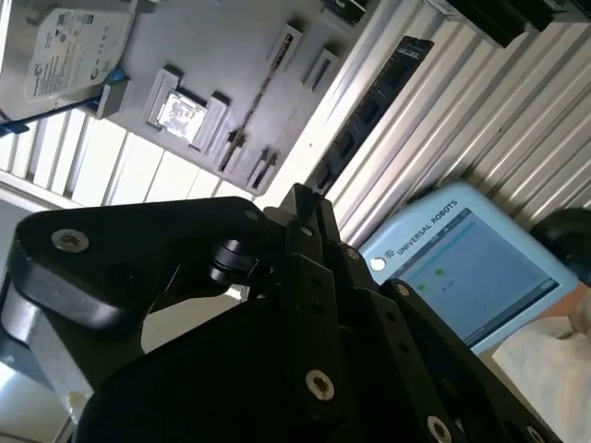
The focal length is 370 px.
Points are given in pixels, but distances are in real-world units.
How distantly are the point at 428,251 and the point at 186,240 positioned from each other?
13.72 inches

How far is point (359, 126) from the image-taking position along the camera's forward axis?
0.466 ft

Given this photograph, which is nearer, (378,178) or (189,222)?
(189,222)

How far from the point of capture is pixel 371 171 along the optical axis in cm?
38.0

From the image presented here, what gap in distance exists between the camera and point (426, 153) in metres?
0.369

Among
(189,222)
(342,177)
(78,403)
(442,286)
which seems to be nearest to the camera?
(78,403)

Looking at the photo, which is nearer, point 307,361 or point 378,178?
point 307,361

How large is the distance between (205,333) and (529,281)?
0.440 m

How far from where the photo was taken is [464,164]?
37.5cm

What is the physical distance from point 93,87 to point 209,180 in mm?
135

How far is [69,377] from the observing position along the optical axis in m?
0.062

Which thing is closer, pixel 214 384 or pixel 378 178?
pixel 214 384

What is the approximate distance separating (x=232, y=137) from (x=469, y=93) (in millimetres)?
228

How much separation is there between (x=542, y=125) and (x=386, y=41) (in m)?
0.178

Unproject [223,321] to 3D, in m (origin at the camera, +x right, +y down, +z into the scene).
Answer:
(-0.015, 0.022, 0.078)

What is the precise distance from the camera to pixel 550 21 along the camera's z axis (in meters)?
0.176

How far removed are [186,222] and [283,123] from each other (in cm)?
27.0

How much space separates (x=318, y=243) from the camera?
0.116m

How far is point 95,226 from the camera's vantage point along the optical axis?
3.12 inches

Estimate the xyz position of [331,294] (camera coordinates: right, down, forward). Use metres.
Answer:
(0.009, 0.018, 0.088)

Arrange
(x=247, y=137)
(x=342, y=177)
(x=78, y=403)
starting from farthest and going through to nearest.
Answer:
(x=342, y=177)
(x=247, y=137)
(x=78, y=403)

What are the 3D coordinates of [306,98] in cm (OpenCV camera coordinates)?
(1.0, -11.3, 33.6)

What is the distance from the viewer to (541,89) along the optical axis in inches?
13.35
